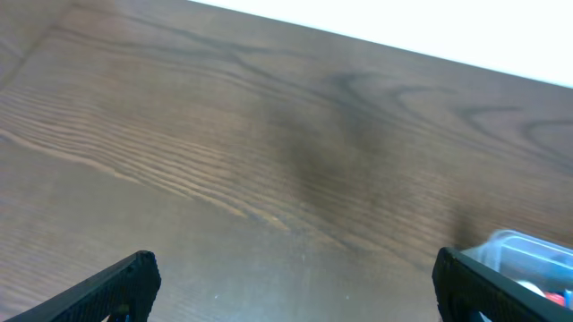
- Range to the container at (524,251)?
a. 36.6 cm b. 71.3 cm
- a
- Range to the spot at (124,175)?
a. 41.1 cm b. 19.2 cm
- a
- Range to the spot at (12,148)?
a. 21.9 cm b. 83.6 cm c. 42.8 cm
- c
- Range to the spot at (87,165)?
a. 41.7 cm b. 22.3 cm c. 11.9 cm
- a
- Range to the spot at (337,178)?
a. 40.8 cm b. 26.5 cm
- a
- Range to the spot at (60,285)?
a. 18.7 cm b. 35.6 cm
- b
